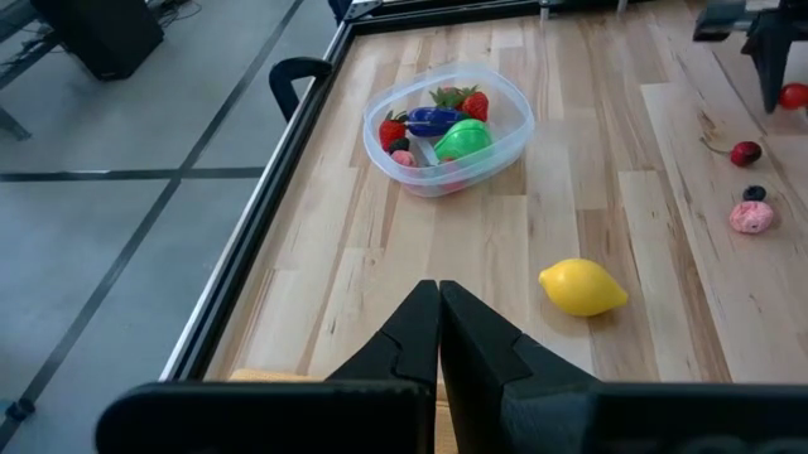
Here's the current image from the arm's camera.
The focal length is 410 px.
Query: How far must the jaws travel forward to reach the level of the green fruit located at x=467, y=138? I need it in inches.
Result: The approach depth from the fingertips to the green fruit located at x=467, y=138 is about 13.2 inches.
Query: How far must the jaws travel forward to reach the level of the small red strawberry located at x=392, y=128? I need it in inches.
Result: The approach depth from the fingertips to the small red strawberry located at x=392, y=128 is about 16.1 inches.
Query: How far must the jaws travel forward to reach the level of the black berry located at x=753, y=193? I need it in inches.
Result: The approach depth from the fingertips to the black berry located at x=753, y=193 is about 10.2 inches.
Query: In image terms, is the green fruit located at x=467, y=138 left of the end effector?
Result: nope
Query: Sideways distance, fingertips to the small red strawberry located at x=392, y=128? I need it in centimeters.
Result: Seen from the wrist camera, the small red strawberry located at x=392, y=128 is offset from the fingertips by 3.0 centimeters to the left.
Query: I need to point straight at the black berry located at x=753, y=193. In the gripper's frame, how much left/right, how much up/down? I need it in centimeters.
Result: The in-plane displacement from the gripper axis to the black berry located at x=753, y=193 amounts to 30.1 centimeters to the right and 3.7 centimeters down.
